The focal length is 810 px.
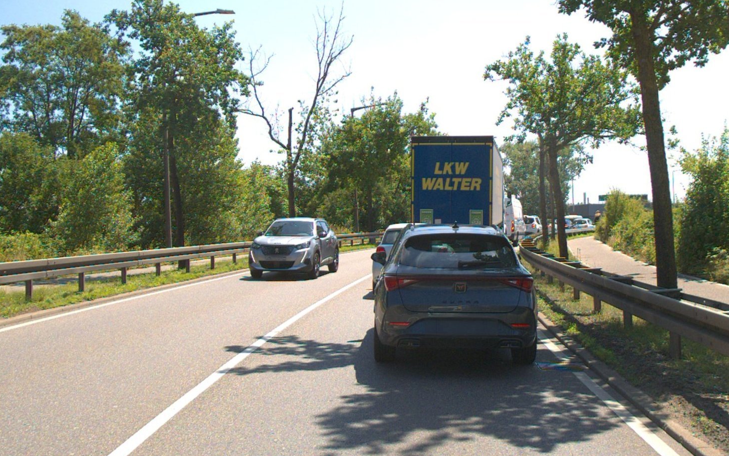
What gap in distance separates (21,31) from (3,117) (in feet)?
16.1

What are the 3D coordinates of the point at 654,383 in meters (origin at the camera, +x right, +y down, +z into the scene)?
(2.51, 1.29, 6.96)

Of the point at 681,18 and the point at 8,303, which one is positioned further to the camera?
the point at 8,303

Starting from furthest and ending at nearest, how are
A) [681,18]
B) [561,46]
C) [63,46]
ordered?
[63,46] → [561,46] → [681,18]

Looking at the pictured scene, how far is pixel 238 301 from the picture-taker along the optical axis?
15010mm

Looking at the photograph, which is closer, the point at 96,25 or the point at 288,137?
the point at 96,25

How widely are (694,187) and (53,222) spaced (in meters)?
27.9

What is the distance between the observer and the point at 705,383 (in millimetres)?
6782

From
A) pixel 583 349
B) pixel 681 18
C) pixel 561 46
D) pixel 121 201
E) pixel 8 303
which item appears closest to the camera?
pixel 583 349

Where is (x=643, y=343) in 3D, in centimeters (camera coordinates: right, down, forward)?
(308, 122, 887)

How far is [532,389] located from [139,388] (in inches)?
139

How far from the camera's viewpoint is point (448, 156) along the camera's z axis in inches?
990

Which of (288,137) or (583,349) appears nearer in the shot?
(583,349)

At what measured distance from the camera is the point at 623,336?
943cm

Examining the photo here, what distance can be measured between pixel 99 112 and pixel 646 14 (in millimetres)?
44893

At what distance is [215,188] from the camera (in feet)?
121

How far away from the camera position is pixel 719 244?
1916 cm

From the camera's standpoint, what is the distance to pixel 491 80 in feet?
66.4

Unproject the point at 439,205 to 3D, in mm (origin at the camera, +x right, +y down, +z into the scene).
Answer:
(2344, -690, 25209)

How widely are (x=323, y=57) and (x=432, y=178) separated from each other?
11916 mm

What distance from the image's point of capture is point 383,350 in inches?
318

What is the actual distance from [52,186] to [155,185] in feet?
16.9

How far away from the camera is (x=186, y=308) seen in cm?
1371
